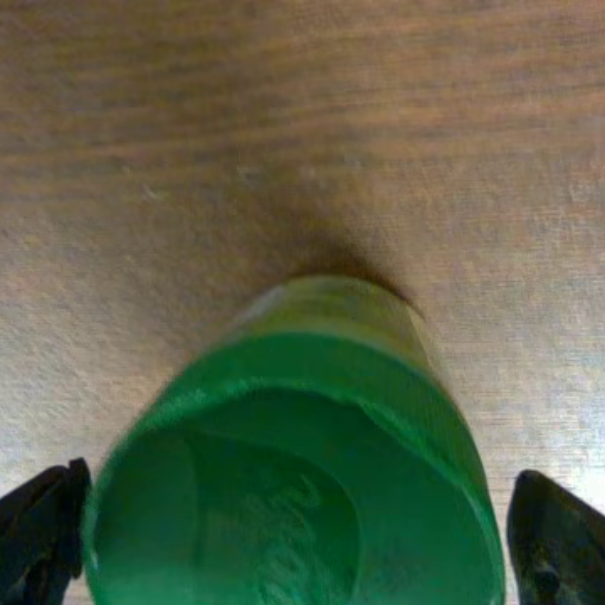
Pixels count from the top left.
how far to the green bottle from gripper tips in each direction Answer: 0.1 cm right, then 1.3 cm up, then 1.2 cm back
